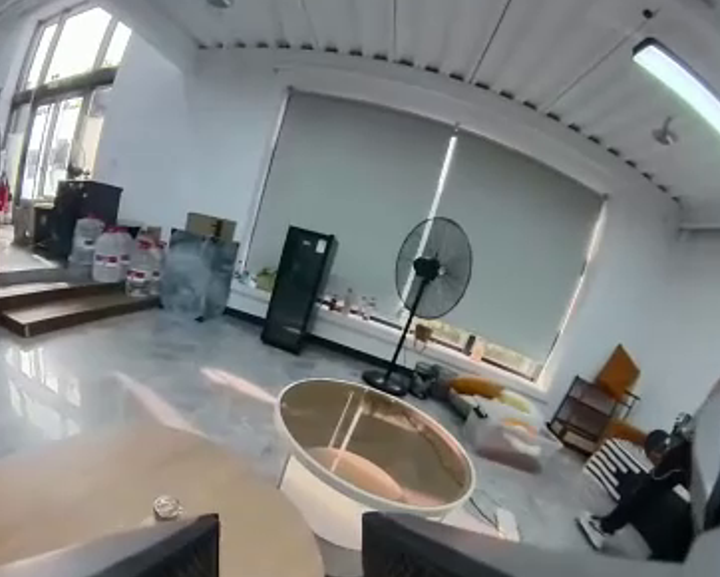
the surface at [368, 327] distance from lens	3.15 m.
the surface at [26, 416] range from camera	0.69 m.
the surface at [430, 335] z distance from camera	3.28 m.
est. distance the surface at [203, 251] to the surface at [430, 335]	2.47 m.
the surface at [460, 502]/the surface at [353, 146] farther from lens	The surface at [353, 146].
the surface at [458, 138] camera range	3.27 m.
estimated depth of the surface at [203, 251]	2.61 m.
